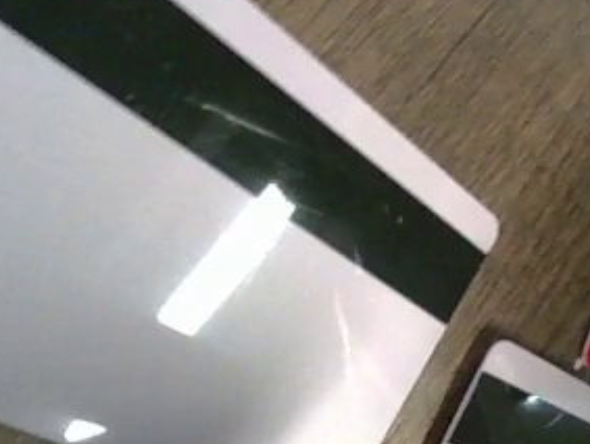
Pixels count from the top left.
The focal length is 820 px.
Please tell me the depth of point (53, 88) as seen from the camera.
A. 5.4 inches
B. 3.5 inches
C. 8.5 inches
B. 3.5 inches
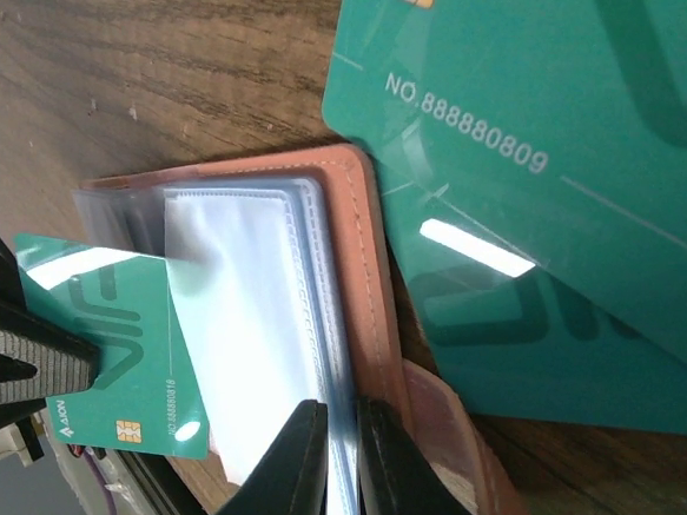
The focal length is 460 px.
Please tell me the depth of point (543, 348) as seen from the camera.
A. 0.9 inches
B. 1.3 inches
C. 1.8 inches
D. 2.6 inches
D. 2.6 inches
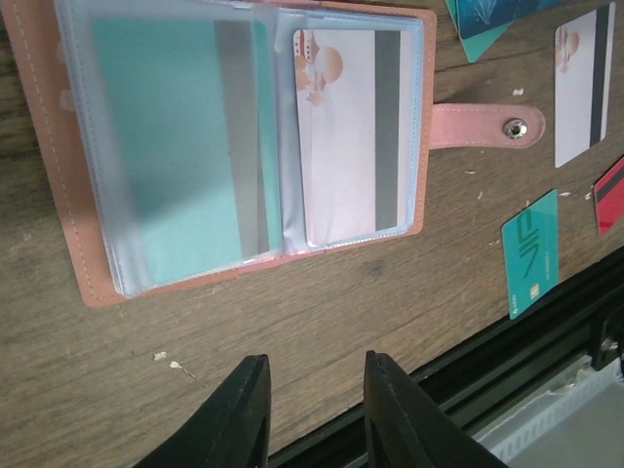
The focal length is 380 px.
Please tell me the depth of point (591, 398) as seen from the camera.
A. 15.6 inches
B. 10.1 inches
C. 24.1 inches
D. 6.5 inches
A. 15.6 inches
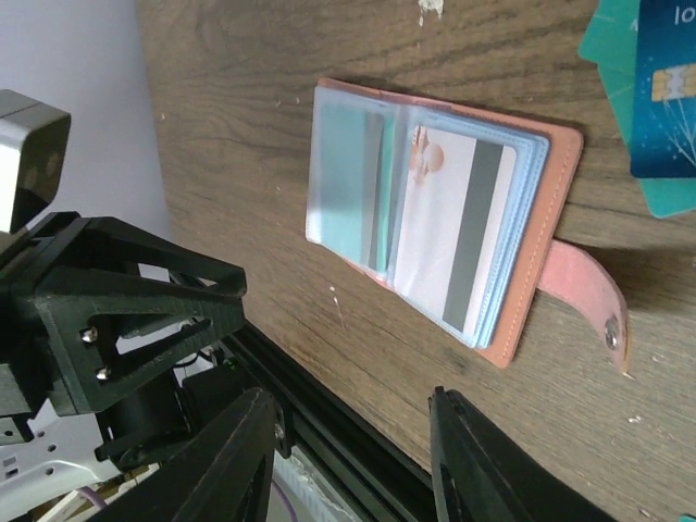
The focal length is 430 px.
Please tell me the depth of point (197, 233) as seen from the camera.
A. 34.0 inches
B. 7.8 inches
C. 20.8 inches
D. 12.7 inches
C. 20.8 inches
